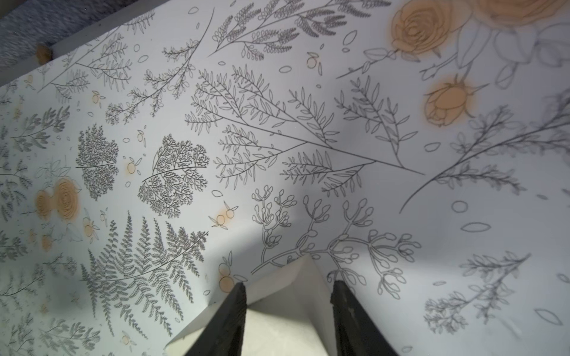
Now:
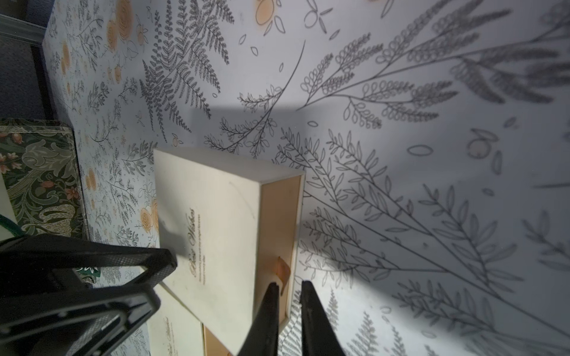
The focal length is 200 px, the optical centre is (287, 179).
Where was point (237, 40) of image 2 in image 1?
[202, 291]
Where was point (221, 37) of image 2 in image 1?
[186, 280]
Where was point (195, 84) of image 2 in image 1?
[155, 302]
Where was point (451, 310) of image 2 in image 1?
out of view
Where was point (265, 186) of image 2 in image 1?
out of view
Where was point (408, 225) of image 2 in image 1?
out of view
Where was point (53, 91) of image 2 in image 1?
out of view
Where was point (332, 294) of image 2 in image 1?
out of view
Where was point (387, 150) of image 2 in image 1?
out of view
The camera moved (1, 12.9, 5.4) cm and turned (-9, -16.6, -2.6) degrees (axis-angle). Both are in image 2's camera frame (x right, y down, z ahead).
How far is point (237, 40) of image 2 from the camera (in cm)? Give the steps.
Match in image 1: (202, 291)
Lens distortion: small, but non-square pixels can throw off triangulation
Estimated depth ≈ 12.0 cm
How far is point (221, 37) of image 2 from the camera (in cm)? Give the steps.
Match in image 1: (186, 280)
Lens distortion: small, but non-square pixels can throw off triangulation
Estimated depth ≈ 12.7 cm
